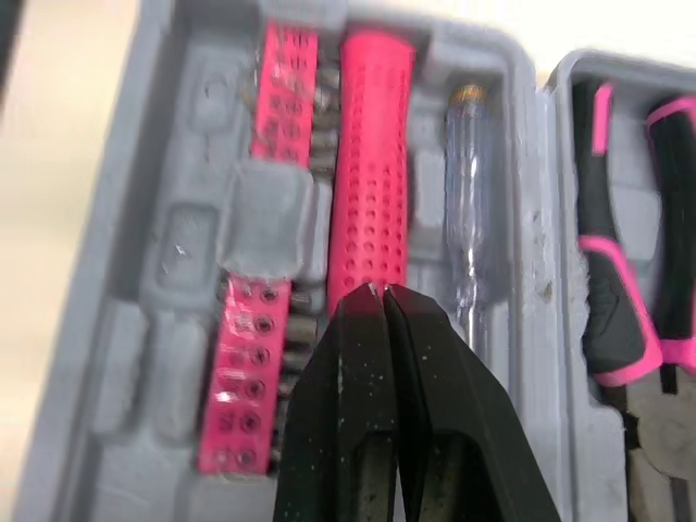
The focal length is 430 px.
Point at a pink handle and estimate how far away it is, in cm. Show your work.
Location: (373, 164)
Edges: (336, 173), (407, 176)
Span in the image = √((407 - 336)² + (176 - 173)²) = 71 px
True span ≈ 2.1 cm
Distance from the camera = focal length × true span / span in the image = 430 × 2.1 / 71 = 12.7 cm
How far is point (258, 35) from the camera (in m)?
0.13
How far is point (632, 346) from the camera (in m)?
0.12
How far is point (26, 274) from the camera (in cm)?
11.3
